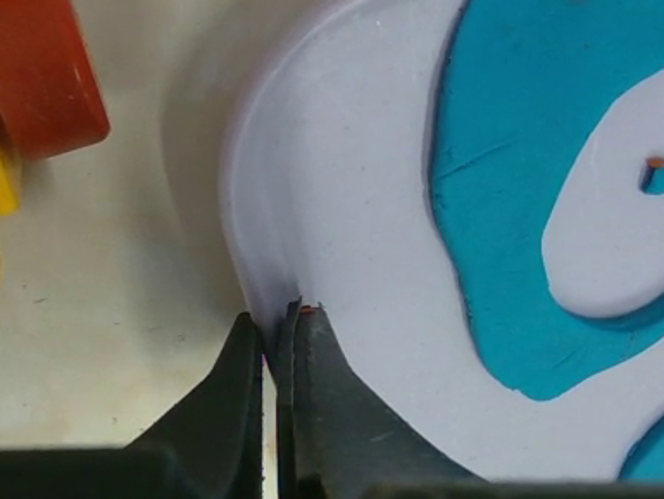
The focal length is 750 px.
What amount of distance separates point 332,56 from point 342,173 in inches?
0.90

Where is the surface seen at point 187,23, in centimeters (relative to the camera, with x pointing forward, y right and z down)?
(12.1, -2.4, -3.8)

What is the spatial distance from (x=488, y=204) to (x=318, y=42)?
51 mm

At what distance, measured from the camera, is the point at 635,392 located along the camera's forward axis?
20.2 cm

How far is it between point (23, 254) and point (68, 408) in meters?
0.036

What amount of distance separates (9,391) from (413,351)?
8.5cm

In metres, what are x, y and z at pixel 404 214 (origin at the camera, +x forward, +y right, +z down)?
(0.151, 0.014, -0.007)

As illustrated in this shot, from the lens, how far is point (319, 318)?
5.68 inches

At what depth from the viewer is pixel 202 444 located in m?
0.083

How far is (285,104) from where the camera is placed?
0.132 metres

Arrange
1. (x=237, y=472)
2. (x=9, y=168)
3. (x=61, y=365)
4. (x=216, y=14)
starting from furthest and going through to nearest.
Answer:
(x=61, y=365) → (x=216, y=14) → (x=9, y=168) → (x=237, y=472)

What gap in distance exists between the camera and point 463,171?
0.487 ft

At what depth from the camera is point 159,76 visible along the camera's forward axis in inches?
4.88

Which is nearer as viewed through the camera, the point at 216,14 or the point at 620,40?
the point at 216,14

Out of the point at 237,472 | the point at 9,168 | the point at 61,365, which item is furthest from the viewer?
the point at 61,365

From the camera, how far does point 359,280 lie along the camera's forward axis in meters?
0.155

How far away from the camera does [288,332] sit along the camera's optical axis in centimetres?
13.8

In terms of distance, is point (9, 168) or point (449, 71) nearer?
point (9, 168)

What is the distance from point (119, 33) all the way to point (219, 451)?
0.235ft

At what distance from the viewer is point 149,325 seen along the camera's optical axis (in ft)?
0.478

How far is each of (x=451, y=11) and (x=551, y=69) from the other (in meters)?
0.025

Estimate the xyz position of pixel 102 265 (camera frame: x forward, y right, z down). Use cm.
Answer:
(13.7, -4.3, 0.3)

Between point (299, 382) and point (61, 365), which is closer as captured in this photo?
point (299, 382)
